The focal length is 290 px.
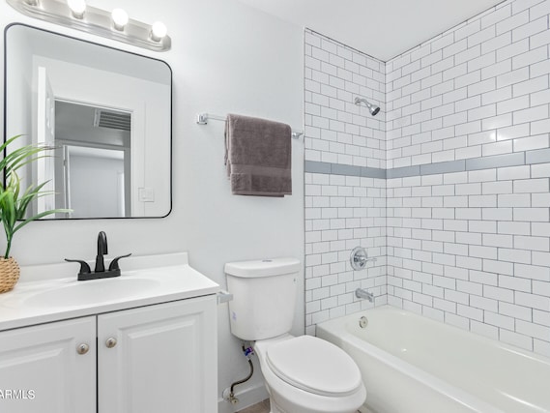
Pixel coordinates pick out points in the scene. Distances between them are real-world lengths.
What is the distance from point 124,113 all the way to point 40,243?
715 mm

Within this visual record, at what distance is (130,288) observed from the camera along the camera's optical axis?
4.26 ft

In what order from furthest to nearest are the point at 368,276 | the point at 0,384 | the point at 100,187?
the point at 368,276, the point at 100,187, the point at 0,384

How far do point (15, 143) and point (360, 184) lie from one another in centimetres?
211

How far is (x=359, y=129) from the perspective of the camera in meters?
2.34

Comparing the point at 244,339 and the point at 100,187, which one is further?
the point at 244,339

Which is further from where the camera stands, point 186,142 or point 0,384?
point 186,142

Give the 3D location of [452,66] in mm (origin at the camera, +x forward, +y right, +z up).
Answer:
(2041, 1264, 996)

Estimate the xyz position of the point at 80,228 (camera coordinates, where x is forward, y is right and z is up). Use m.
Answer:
(1.36, -0.91, -0.10)

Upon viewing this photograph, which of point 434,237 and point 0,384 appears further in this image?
point 434,237

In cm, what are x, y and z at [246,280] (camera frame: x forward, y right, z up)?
(161, -16, -41)

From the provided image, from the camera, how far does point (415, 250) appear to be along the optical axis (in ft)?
7.50

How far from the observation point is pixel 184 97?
1.62m

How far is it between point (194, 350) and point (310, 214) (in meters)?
1.22

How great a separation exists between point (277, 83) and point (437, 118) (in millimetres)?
1213

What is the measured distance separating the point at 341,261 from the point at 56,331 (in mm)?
1789

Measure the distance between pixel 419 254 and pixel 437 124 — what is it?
3.28 ft

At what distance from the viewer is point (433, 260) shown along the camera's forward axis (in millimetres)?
2154

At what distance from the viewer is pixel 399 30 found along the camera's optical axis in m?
2.08

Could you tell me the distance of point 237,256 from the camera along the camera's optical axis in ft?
5.79

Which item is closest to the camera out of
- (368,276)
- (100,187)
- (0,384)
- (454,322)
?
(0,384)

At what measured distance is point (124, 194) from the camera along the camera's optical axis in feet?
4.77

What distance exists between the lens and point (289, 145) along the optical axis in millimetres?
1854
